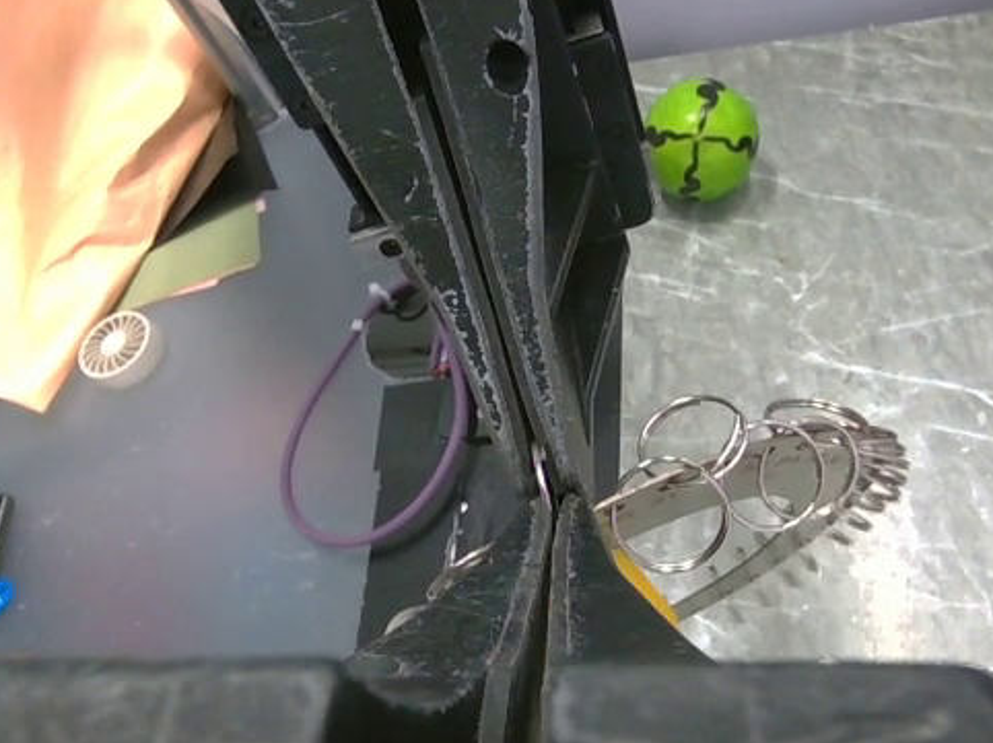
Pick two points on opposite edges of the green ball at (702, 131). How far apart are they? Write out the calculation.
Actual size: about 8.1 cm
Edges: (702, 79), (702, 202)
Size in the image = 202 - 79 = 123 px
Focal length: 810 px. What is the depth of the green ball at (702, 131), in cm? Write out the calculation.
Distance from the camera = focal length * actual size / size in the image = 810 * 8.1 / 123 = 53.3 cm
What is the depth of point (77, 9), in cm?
72.4
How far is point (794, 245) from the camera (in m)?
0.562
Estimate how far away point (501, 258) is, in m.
0.145
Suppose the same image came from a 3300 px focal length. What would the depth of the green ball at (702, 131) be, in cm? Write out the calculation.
Distance from the camera = focal length * actual size / size in the image = 3300 * 8.1 / 123 = 217.3 cm
